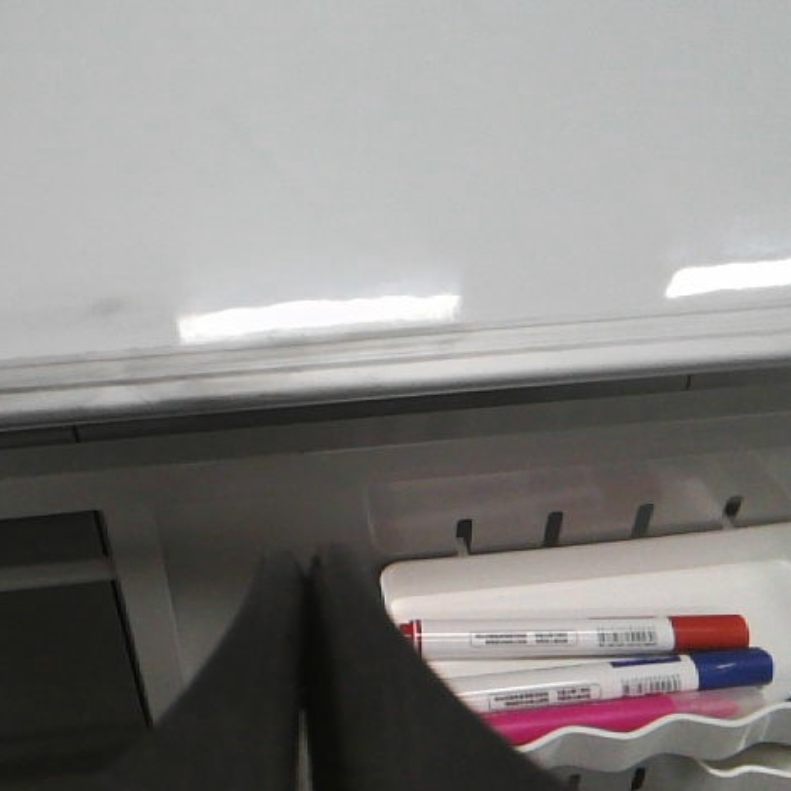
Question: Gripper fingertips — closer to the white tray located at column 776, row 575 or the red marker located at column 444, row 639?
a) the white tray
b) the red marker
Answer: b

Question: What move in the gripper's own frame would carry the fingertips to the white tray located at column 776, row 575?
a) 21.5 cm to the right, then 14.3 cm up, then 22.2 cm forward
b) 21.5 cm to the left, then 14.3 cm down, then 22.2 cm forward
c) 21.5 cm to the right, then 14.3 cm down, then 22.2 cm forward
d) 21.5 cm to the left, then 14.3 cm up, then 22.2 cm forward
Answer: c

